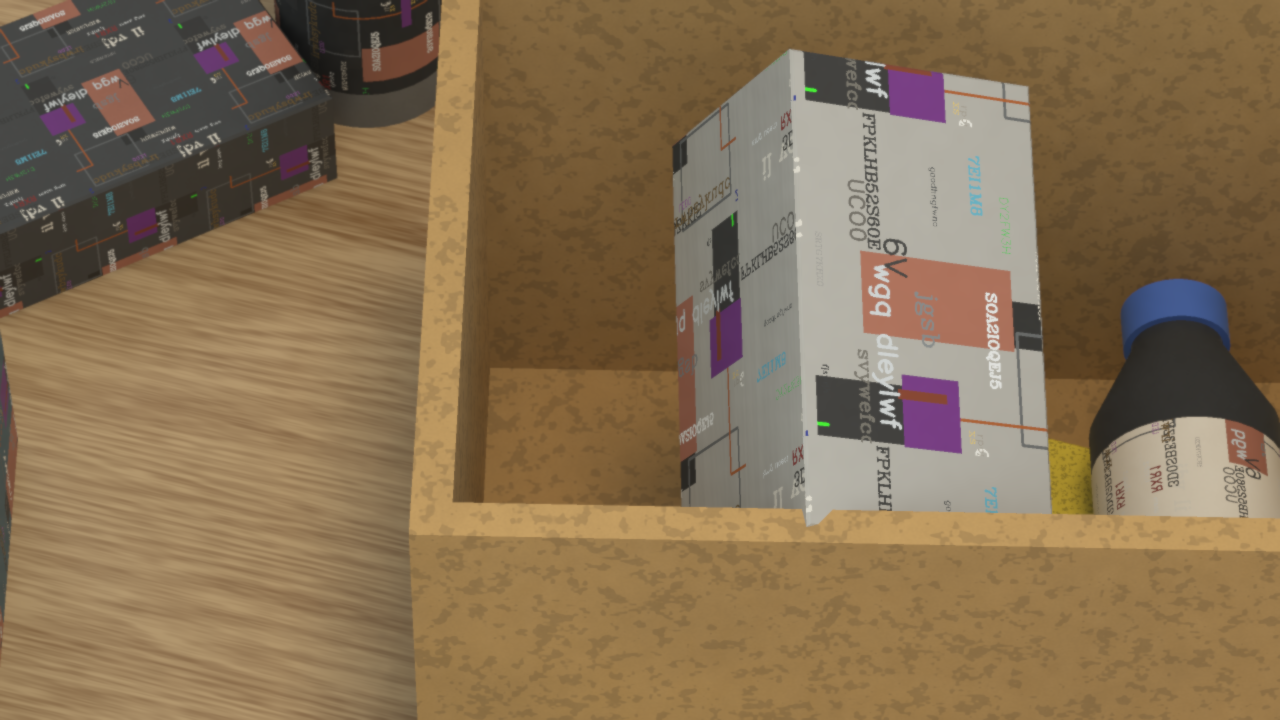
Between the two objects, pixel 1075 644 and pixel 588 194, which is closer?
pixel 1075 644

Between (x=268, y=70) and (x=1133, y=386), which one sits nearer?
(x=1133, y=386)

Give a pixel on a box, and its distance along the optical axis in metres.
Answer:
(860,295), 0.987 metres

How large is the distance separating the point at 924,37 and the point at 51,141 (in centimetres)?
28.0

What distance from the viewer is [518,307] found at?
1188 millimetres

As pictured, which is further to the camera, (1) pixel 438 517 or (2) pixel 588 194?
(2) pixel 588 194

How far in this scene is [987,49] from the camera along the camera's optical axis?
1103mm

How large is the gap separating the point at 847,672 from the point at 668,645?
0.04 meters

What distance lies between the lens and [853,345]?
0.98 meters

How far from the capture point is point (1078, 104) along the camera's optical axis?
111.9 centimetres

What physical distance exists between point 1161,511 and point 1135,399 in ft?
0.13

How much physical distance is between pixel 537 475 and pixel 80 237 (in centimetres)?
15.7

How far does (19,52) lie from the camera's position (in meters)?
1.24

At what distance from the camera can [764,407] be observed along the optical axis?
0.99m

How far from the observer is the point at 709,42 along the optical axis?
3.616 feet

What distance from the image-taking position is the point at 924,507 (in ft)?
3.20

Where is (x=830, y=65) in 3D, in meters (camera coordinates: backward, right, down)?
(-1.003, 0.047, -0.072)

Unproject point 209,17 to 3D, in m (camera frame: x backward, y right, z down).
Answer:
(-1.252, -0.132, -0.105)
